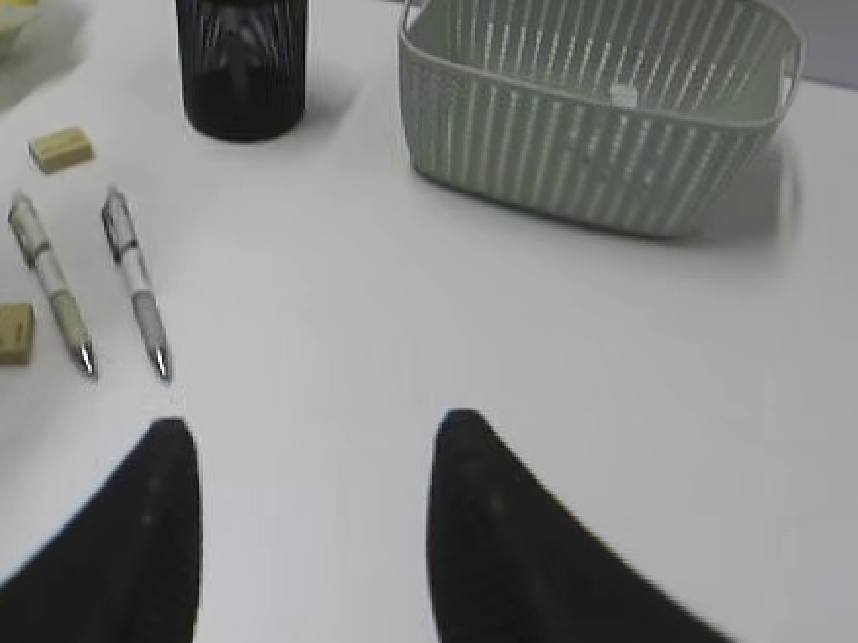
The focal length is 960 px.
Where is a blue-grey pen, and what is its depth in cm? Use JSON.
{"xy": [116, 215], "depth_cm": 51.7}
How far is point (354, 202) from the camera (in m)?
0.539
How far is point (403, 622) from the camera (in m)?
0.365
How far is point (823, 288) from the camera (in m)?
0.501
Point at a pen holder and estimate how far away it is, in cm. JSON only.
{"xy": [241, 26], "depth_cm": 53.3}
